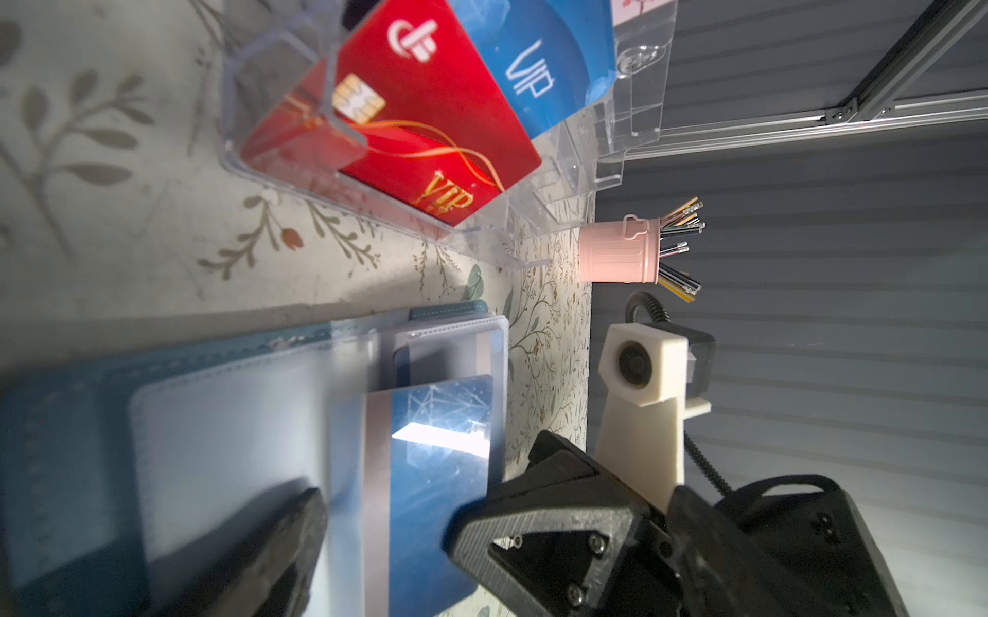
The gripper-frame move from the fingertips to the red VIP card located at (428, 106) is 1.5 centimetres to the left, 9.1 centimetres up and 3.8 centimetres forward.
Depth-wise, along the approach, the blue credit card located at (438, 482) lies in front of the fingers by 2.2 centimetres.
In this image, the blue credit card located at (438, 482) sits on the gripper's left.
